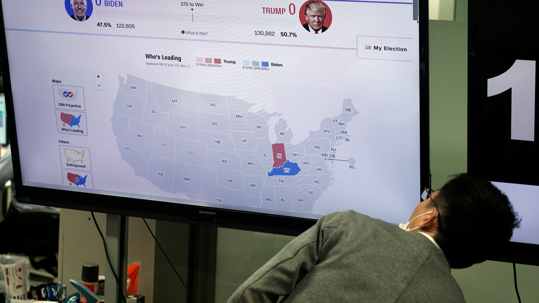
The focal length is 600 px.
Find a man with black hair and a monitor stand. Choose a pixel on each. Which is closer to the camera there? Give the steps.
Man with black hair: at (390, 251), depth: about 157.3 cm
Monitor stand: at (116, 256), depth: about 227.5 cm
Comparison: 157.3 < 227.5
Answer: man with black hair
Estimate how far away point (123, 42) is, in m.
2.128
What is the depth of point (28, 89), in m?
2.254
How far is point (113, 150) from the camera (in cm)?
221.2
